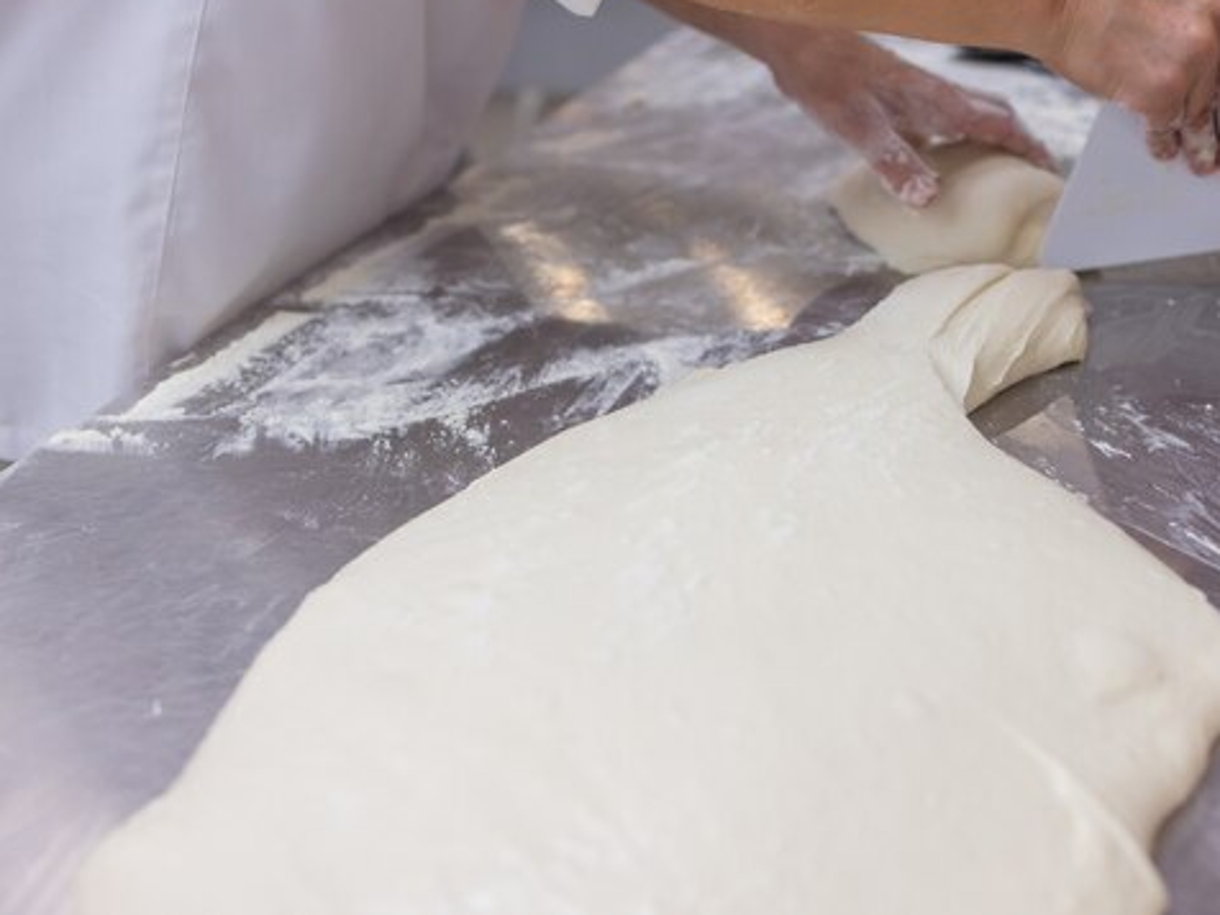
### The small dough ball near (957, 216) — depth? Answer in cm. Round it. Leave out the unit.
117

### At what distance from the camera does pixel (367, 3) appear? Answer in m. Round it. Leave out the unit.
1.13

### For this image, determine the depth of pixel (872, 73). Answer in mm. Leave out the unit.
1211

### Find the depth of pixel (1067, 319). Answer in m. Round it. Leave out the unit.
1.07

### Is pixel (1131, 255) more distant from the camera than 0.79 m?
Yes

